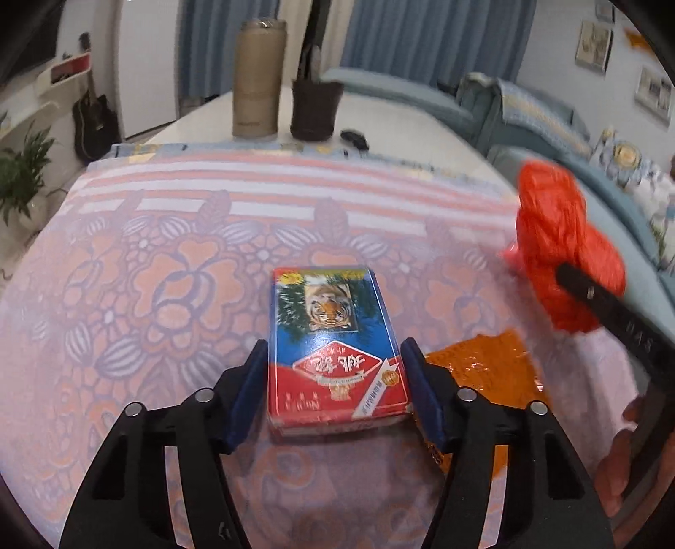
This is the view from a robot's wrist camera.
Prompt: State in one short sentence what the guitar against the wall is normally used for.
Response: It is used for playing music.

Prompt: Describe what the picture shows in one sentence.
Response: A black two-fingered gripper reaches around a small red and blue box with a tiger picture on a patterned tablecloth, with an orange wrapper and a red plastic bag nearby in a living room.

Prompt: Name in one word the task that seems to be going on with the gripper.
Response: Grasping

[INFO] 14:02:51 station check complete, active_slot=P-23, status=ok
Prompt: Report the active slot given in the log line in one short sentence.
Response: The active slot is P-23.

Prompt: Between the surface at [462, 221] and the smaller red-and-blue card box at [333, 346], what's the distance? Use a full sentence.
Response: The surface at [462, 221] and the smaller red-and-blue card box at [333, 346] are 21.2 cm apart.

